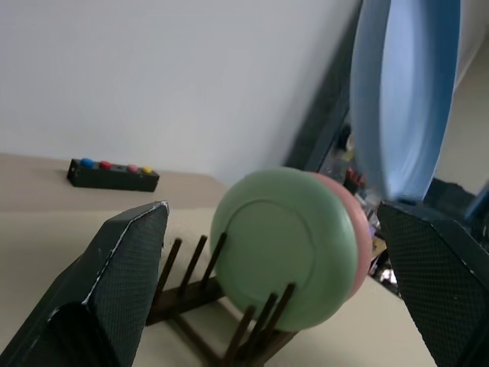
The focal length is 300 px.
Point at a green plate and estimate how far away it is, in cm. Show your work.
Pixel: (287, 225)
Opposite edges: (268, 170), (300, 328)
Size in pixels = sqrt((300 - 268)^2 + (328 - 170)^2) = 161 px
True size ≈ 16.0 cm
Distance = focal length * true size / size in pixels = 300 * 16.0 / 161 = 29.8 cm
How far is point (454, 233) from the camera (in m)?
0.07
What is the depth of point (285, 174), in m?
0.30
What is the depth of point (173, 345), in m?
0.30
